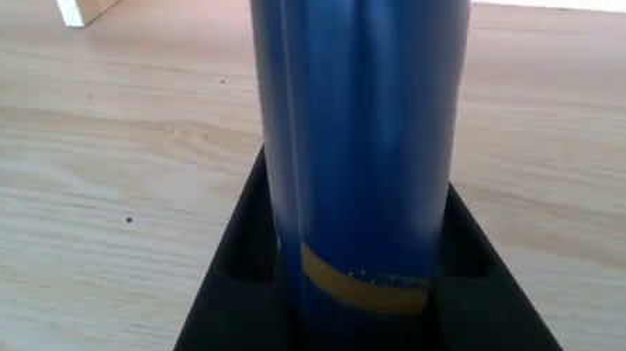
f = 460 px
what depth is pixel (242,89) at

31 cm

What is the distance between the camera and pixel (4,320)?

18 cm

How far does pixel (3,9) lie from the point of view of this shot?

42 cm

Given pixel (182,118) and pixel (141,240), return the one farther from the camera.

pixel (182,118)

